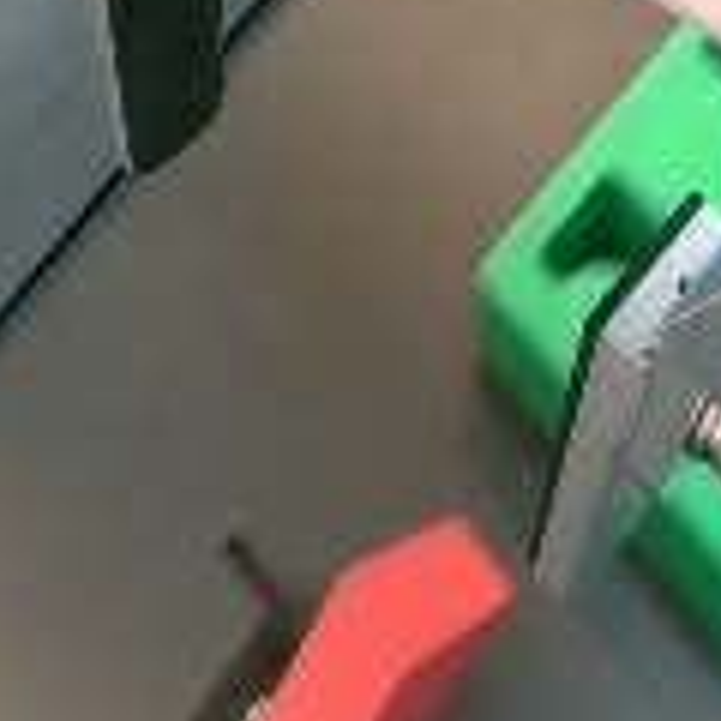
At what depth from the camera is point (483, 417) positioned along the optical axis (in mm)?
384

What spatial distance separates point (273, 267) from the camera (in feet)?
1.371

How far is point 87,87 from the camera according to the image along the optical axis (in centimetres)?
42.8

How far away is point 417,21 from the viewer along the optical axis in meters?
0.447

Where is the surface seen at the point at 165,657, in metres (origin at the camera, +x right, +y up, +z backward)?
(-0.079, -0.090, -0.370)

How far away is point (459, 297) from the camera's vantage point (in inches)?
15.81

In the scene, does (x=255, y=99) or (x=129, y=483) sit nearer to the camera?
(x=129, y=483)

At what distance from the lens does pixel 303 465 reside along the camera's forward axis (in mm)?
387

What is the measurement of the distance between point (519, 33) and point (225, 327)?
16.5cm

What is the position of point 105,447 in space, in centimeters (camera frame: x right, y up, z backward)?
(-11.1, -2.9, -40.2)

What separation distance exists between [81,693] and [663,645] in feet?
0.749

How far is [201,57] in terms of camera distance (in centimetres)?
15.9

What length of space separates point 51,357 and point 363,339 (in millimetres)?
142

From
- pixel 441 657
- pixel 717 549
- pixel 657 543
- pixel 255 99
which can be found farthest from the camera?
pixel 255 99

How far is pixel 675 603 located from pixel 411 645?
6.71 inches

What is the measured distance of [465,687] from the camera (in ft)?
1.152

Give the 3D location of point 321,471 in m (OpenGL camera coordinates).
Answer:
(-0.016, -0.035, -0.386)

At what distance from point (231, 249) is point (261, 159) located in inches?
1.42

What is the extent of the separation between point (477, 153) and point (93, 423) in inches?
7.48

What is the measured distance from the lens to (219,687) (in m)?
0.356

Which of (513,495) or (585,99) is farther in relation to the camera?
(585,99)

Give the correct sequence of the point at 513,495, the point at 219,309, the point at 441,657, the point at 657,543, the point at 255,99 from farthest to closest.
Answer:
1. the point at 255,99
2. the point at 219,309
3. the point at 513,495
4. the point at 657,543
5. the point at 441,657
